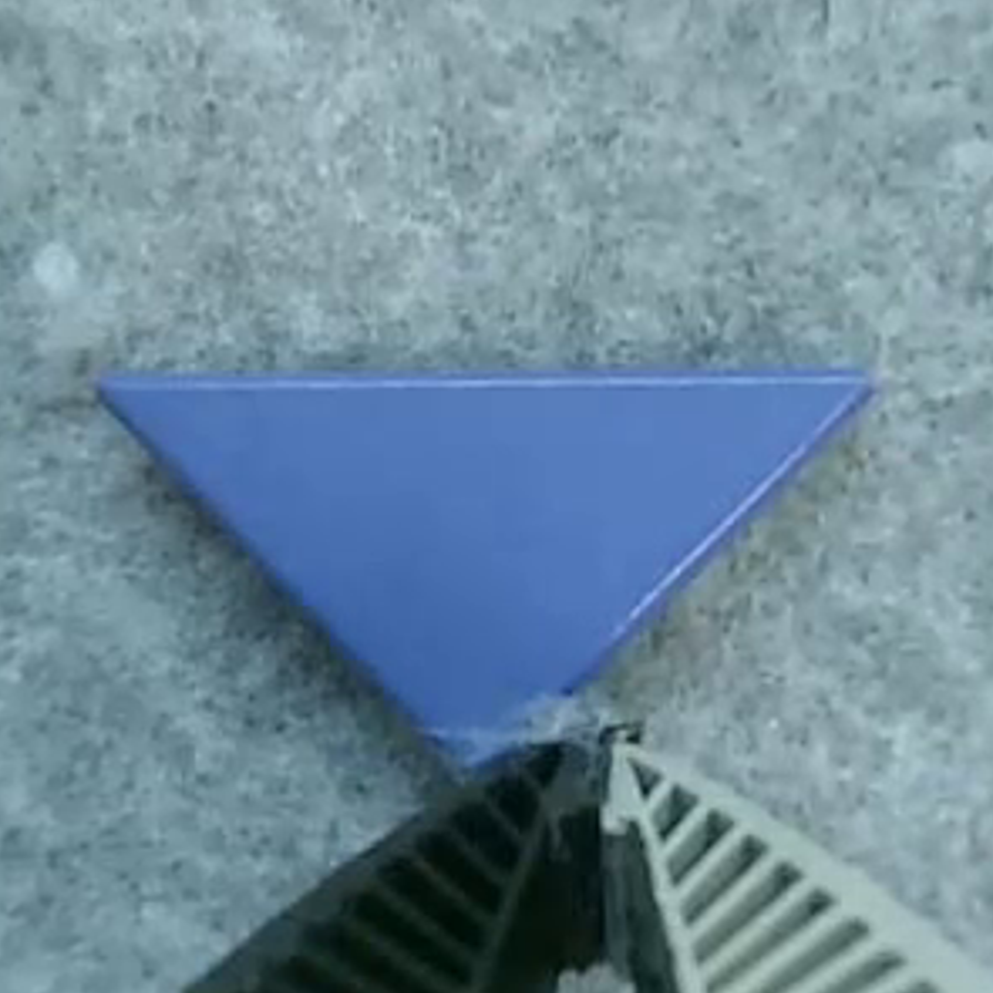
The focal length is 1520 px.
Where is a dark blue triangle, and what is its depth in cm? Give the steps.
Location: (489, 513)
Opposite edges: (486, 374), (490, 755)
Apparent size = √((490 - 486)² + (755 - 374)²) = 381 px
True size ≈ 3.1 cm
Distance = focal length · true size / apparent size = 1520 · 3.1 / 381 = 12.4 cm
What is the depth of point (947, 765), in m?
0.125
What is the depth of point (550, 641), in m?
0.122
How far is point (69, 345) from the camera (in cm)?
13.0
